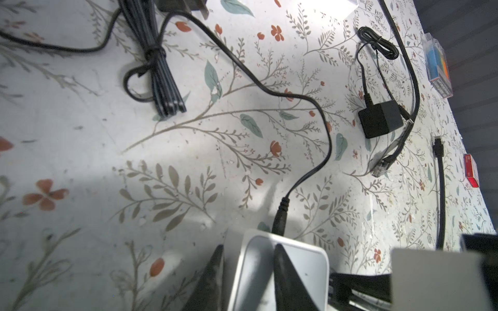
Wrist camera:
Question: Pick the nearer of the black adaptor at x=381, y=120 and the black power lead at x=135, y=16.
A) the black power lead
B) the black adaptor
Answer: A

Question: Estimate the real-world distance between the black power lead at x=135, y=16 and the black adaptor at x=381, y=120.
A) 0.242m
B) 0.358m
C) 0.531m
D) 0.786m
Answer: A

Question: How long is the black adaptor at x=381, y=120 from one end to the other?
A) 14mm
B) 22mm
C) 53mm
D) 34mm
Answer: C

